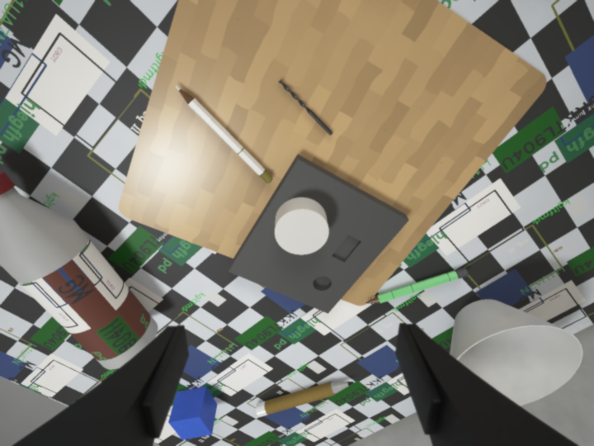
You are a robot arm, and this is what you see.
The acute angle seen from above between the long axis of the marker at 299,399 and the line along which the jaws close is 25°.
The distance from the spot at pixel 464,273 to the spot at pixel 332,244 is 151 millimeters.
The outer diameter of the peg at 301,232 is 49 millimeters.
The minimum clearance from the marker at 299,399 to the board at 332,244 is 136 millimeters.
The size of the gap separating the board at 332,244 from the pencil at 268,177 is 8 millimeters.
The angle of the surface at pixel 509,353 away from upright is 27°.
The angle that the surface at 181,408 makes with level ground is 90°.
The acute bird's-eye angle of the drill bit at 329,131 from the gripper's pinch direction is 45°.
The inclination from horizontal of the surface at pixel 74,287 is 40°.
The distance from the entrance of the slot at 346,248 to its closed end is 4 millimeters.
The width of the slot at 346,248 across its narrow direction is 16 millimeters.
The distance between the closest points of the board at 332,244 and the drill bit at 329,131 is 29 millimeters.
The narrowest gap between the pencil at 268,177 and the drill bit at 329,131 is 59 millimeters.
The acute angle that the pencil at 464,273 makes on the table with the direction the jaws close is 23°.
